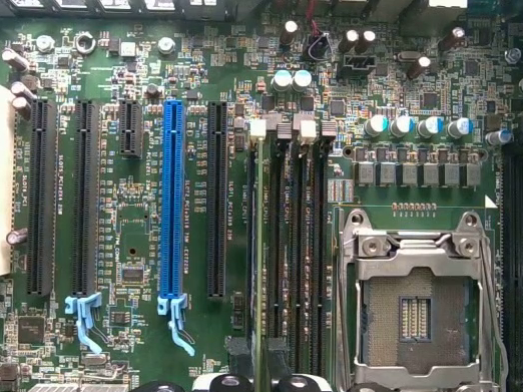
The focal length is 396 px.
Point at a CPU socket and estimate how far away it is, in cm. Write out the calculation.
Location: (414, 309)
Endpoints: (337, 316), (493, 316)
Size in pixels = 493 - 337 = 156 px
Actual size: about 7.7 cm
Distance from the camera = focal length * actual size / size in pixels = 396 * 7.7 / 156 = 19.5 cm
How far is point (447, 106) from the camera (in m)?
0.193
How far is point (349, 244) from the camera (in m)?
0.188
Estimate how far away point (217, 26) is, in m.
0.192
